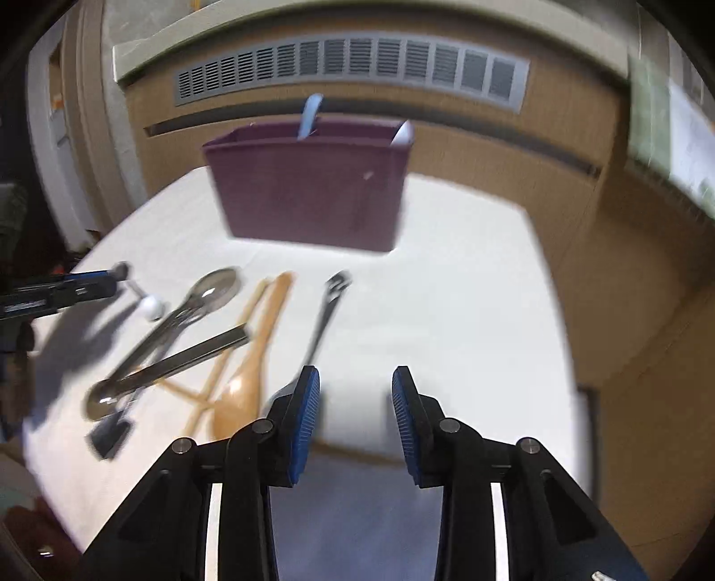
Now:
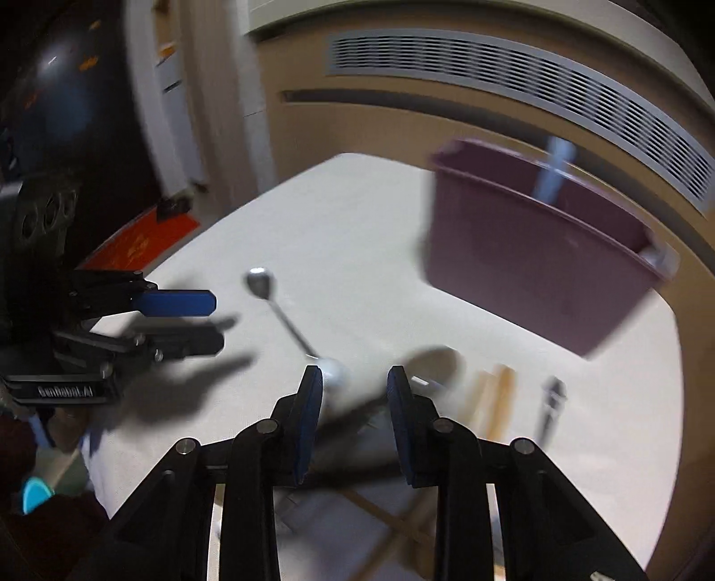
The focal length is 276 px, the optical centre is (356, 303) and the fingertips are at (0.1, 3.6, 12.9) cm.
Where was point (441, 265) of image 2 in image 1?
[233, 218]
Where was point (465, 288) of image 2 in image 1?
[256, 229]
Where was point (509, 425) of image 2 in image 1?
[289, 313]
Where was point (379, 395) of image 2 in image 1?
[176, 309]
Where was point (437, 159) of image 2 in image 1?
[211, 145]
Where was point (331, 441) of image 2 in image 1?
[150, 346]
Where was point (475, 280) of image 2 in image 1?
[258, 219]
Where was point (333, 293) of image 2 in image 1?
[163, 262]
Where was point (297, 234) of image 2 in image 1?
[146, 235]
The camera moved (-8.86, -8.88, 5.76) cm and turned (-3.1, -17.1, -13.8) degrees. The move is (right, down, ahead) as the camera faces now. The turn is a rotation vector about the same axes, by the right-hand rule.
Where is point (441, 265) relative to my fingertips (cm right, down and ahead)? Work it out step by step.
Match in image 1: (233, 218)
Lens distortion: too large to triangulate
Estimated depth ≈ 21.2 cm
Right of the camera ≈ 6.8 cm
Down from the camera ≈ -3.0 cm
From the fingertips = (right, down, depth) − fingertips = (6.8, -3.0, 21.2) − (0.1, 3.6, 12.9) = (6.7, -6.6, 8.3) cm
Would the fingertips close on that exact spot? no
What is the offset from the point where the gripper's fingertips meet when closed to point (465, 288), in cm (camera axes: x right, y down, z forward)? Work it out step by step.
Match in image 1: (256, 229)
Lens distortion: too large to triangulate
Estimated depth ≈ 21.0 cm
Right of the camera ≈ 8.8 cm
Down from the camera ≈ -1.2 cm
From the fingertips = (right, down, depth) − fingertips = (8.8, -1.2, 21.0) − (0.1, 3.6, 12.9) = (8.7, -4.8, 8.1) cm
Would the fingertips close on that exact spot? no
